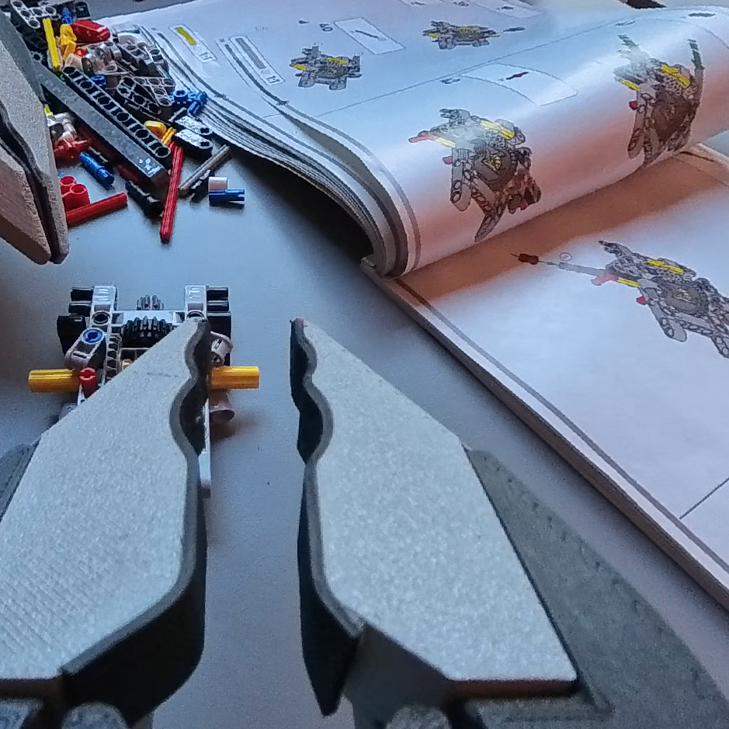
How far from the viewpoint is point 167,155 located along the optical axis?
0.884 ft

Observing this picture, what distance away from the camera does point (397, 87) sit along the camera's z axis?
0.303 meters

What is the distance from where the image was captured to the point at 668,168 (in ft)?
1.059

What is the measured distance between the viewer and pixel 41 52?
0.322 meters

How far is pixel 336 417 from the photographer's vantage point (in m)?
0.102

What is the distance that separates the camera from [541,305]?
253 millimetres

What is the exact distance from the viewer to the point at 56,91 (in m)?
0.289
